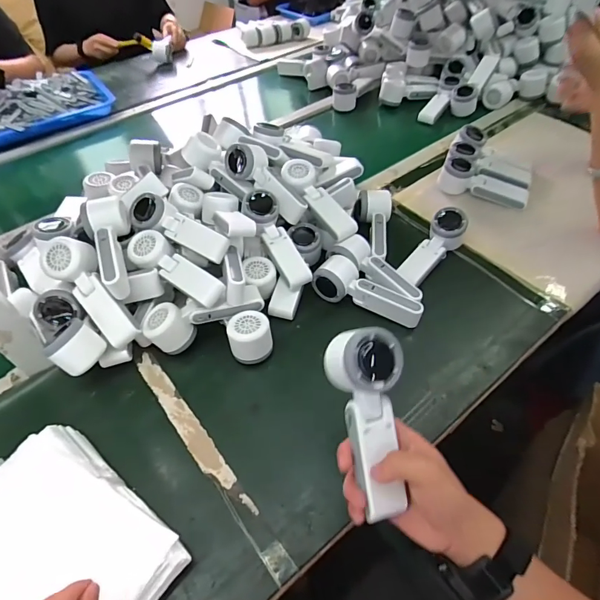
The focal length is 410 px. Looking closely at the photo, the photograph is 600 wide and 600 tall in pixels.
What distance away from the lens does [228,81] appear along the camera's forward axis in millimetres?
1208

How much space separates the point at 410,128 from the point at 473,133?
257 mm

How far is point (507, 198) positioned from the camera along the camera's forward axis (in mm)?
751

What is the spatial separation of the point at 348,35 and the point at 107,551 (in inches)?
51.68

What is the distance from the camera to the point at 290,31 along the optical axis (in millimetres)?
1391

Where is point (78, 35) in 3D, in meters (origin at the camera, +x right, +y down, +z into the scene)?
(-0.803, -0.961, 1.472)

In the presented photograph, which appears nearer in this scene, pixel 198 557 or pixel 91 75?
pixel 198 557

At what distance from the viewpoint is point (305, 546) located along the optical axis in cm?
42.6

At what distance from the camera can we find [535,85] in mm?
975

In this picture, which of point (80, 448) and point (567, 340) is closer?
point (80, 448)

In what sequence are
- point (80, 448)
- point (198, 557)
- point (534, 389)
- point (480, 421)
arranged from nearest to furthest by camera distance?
1. point (198, 557)
2. point (80, 448)
3. point (534, 389)
4. point (480, 421)

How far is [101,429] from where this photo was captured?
523 mm

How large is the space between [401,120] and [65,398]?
977 mm

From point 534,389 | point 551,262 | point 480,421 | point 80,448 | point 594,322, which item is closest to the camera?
point 80,448

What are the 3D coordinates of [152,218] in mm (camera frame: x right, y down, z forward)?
(-217, -120, 595)

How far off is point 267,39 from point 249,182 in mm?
970

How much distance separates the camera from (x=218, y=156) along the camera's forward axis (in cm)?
69.9

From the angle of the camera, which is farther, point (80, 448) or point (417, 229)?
point (417, 229)

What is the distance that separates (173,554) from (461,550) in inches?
10.64

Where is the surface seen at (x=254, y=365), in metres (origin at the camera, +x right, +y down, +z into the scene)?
(-0.063, 0.091, 0.569)

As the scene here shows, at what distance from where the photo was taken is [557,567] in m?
0.553

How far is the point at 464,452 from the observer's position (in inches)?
47.74

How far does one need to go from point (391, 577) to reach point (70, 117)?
3.976ft
